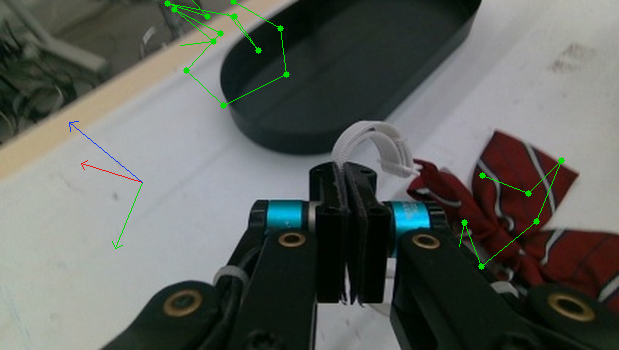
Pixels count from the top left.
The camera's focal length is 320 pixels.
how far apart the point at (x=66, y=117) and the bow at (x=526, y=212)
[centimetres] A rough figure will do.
43

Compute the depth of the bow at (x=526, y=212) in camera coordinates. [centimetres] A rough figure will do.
21

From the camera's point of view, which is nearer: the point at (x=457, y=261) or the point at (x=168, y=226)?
point at (x=457, y=261)

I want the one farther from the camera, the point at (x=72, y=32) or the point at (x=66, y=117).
point at (x=72, y=32)

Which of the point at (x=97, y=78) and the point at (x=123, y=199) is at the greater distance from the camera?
point at (x=97, y=78)

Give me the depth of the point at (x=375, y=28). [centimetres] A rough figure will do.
34

